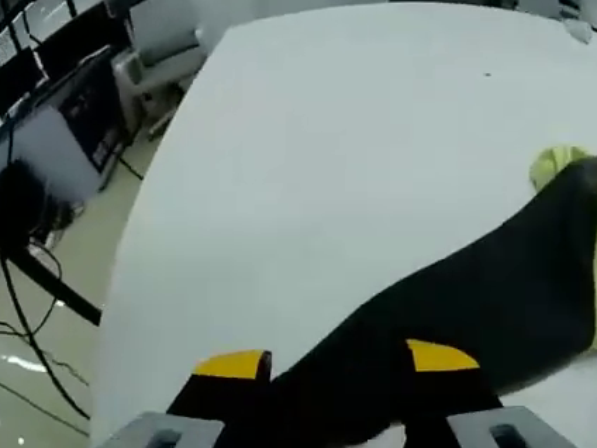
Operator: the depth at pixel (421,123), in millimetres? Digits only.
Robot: 292
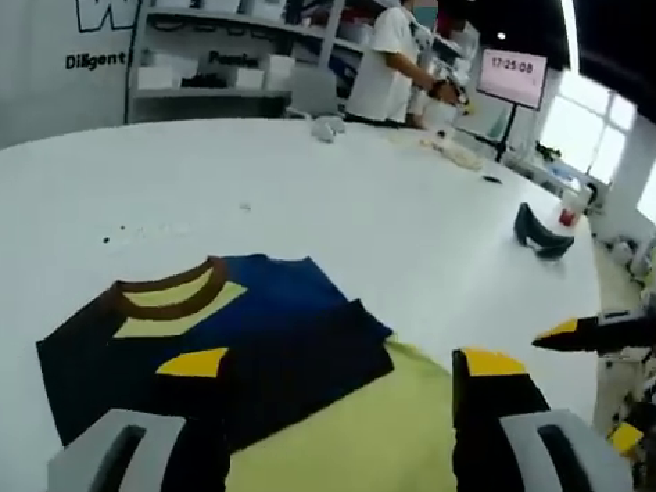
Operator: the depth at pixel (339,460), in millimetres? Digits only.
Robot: 181
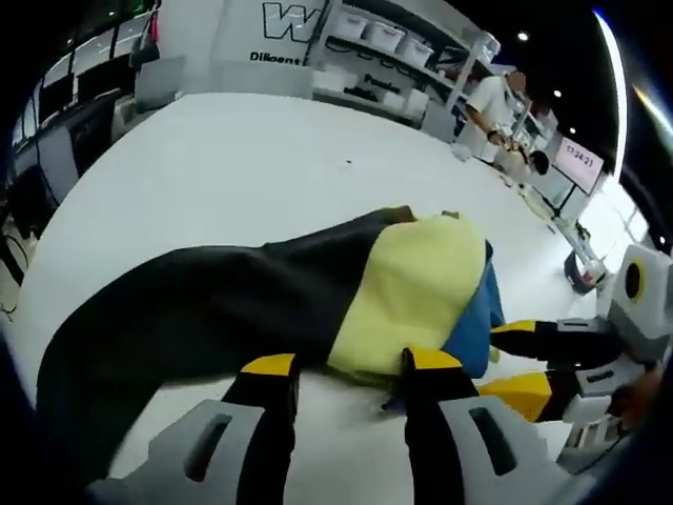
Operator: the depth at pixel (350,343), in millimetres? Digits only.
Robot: 122
